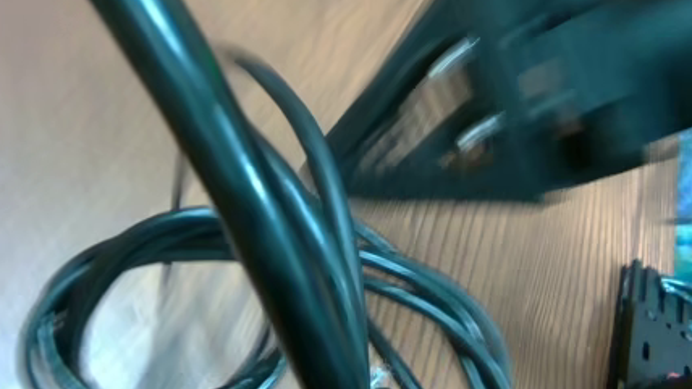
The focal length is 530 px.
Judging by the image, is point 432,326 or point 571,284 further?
point 571,284

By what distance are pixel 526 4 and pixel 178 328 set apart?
0.278m

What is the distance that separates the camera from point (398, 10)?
1.852 feet

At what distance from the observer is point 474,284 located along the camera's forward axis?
41.5cm

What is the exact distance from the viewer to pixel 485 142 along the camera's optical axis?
5.60 inches

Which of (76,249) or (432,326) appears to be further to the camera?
(432,326)

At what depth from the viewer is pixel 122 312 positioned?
0.323 m

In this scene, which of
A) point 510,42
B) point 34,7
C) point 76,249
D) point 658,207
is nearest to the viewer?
point 510,42

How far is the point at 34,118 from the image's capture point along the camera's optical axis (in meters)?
0.373

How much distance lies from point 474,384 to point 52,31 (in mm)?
412

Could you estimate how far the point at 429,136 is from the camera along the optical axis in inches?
6.05

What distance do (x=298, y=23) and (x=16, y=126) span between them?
0.255 meters

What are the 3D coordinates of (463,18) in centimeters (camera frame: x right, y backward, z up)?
(3.1, -14.1, 4.7)

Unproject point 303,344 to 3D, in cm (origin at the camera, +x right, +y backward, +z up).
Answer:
(-0.5, -6.5, -1.9)

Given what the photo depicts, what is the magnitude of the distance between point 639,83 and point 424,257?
0.282m

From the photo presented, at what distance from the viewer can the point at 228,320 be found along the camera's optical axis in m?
0.341

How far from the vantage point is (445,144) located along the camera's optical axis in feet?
0.493

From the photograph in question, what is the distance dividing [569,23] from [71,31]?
15.65 inches

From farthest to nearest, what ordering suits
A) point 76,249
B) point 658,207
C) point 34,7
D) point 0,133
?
1. point 658,207
2. point 34,7
3. point 0,133
4. point 76,249

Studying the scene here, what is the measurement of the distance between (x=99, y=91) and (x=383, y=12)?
0.294 meters

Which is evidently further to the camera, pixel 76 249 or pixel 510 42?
pixel 76 249

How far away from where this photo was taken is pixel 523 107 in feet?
0.440

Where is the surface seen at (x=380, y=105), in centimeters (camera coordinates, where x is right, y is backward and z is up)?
(1.1, -16.0, 2.7)
